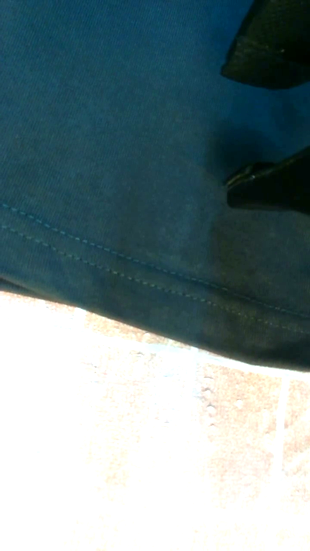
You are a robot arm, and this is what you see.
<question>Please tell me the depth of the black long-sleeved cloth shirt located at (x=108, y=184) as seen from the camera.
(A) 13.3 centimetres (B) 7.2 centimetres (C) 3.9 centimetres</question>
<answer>(A) 13.3 centimetres</answer>
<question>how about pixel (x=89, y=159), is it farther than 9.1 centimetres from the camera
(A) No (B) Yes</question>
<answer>(B) Yes</answer>
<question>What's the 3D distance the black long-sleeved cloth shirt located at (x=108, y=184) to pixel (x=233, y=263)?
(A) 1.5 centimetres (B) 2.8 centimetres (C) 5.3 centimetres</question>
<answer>(C) 5.3 centimetres</answer>
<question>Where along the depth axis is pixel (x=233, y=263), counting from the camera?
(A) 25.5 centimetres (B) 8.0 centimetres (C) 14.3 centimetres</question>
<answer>(C) 14.3 centimetres</answer>
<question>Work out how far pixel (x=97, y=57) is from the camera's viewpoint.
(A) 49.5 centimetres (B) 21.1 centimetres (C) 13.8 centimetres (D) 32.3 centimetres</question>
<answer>(C) 13.8 centimetres</answer>
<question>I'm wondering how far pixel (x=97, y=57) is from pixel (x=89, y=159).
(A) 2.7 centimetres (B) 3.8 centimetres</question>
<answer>(B) 3.8 centimetres</answer>
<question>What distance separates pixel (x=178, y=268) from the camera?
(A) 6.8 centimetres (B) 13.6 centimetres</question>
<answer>(B) 13.6 centimetres</answer>
